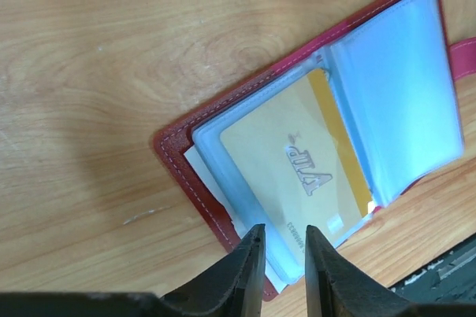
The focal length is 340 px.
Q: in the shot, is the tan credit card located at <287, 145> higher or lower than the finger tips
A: higher
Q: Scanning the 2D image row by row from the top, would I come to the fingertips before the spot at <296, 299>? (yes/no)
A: yes
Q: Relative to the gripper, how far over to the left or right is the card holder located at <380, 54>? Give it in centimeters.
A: right 5
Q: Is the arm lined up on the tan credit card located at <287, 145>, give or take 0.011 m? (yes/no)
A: no
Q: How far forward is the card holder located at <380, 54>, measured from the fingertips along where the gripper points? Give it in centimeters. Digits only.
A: 7
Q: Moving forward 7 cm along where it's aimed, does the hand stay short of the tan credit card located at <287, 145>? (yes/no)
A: no
